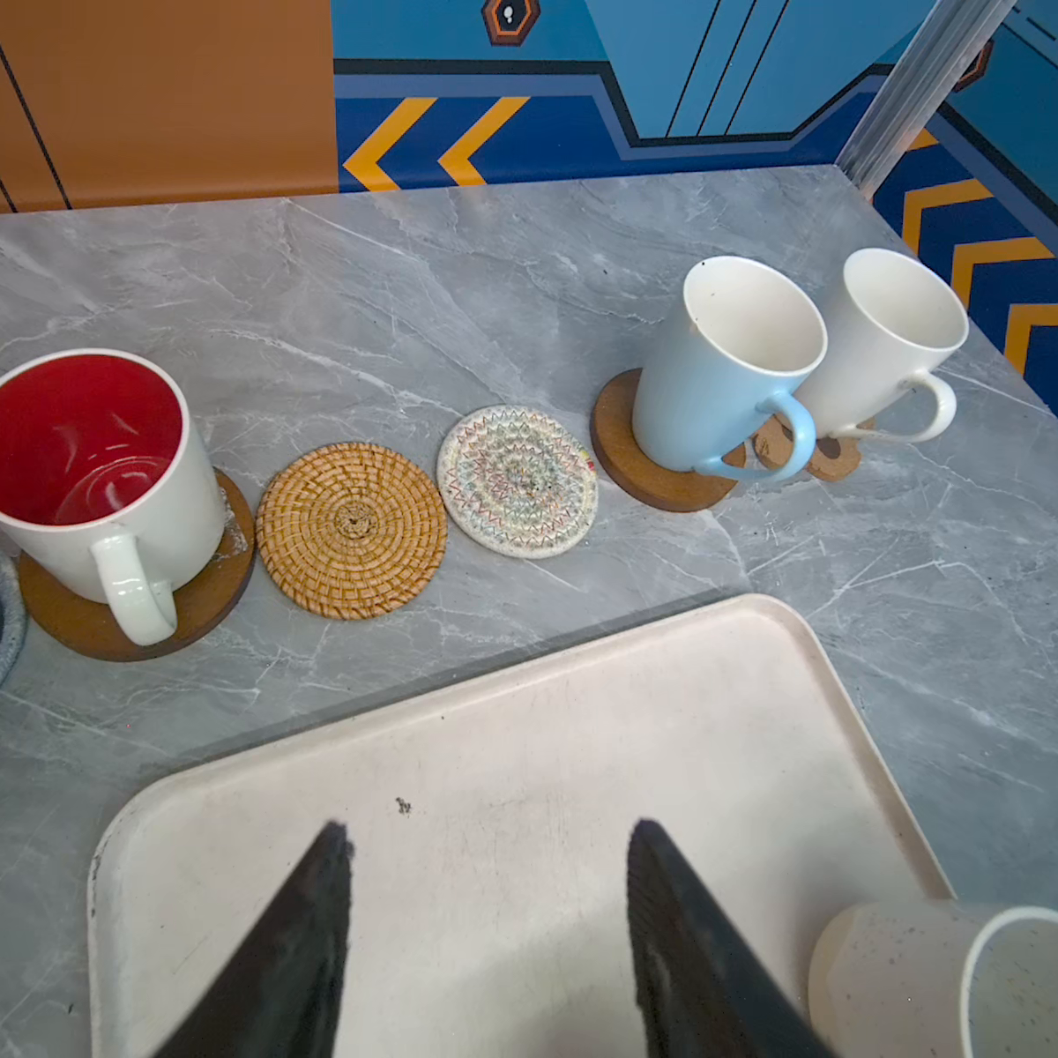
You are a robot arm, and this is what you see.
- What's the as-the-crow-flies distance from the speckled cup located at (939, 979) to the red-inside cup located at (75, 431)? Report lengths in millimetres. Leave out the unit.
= 408
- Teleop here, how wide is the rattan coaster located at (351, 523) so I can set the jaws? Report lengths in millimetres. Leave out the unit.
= 105
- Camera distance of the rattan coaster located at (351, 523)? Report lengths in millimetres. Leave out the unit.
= 345
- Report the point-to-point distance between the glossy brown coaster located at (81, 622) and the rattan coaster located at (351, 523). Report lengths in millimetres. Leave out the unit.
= 137
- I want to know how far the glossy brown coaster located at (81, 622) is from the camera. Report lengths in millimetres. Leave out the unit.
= 287
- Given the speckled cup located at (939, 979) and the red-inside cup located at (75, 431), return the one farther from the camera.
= red-inside cup
